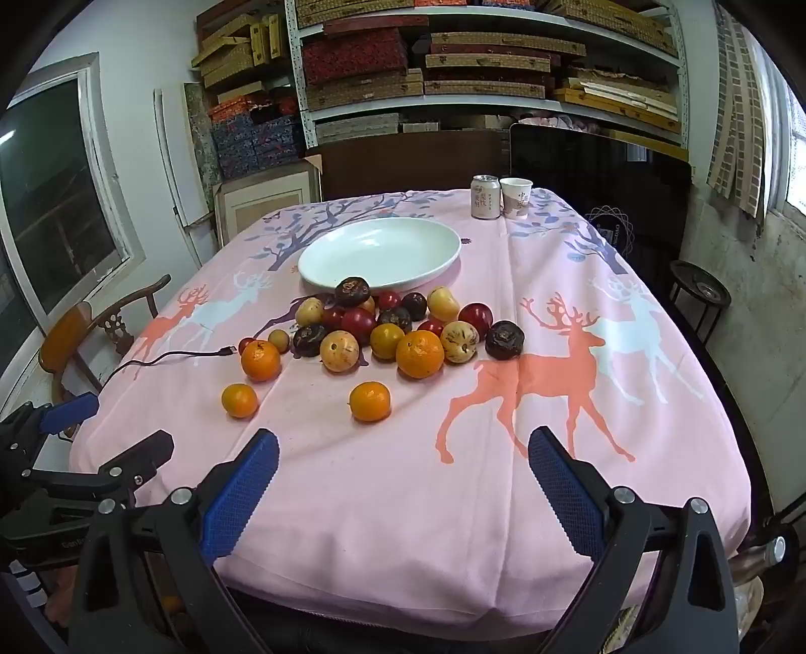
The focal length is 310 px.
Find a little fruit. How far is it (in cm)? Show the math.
Location: (460, 337)
Opposite edges: (459, 321), (459, 362)
Size in the image = 362 - 321 = 41 px
True size ≈ 4.2 cm
Distance from the camera = focal length · true size / size in the image = 310 · 4.2 / 41 = 31.8 cm
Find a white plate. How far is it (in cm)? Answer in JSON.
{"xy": [396, 253], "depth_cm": 50.8}
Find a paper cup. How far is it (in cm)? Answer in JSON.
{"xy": [516, 189], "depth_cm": 56.2}
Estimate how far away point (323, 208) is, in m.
0.771
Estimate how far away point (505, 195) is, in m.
0.589
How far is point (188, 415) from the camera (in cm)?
28.7
